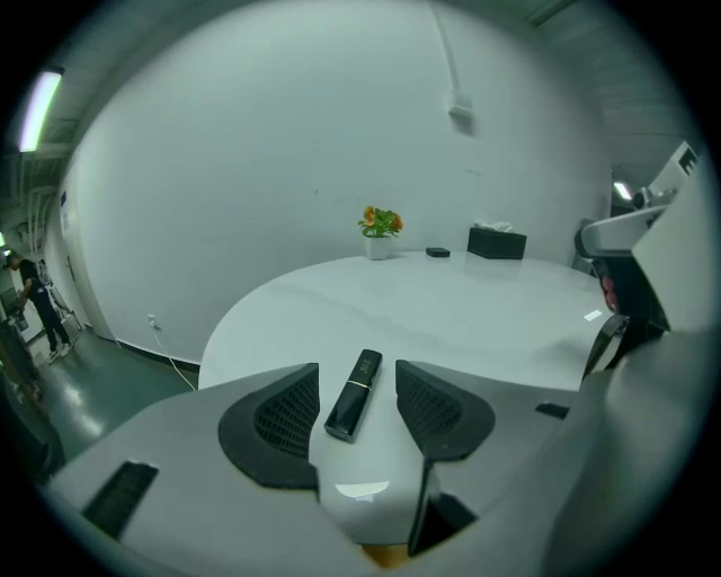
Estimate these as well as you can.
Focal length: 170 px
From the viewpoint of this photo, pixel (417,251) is 60.5 cm away.
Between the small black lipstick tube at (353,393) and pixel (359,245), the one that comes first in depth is the small black lipstick tube at (353,393).
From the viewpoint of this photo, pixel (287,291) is 31.9 cm away.
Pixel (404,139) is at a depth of 46.6 cm.
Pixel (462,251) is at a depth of 61.1 cm.
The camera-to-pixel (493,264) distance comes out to 46.5 cm.
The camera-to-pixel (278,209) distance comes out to 53.8 cm.
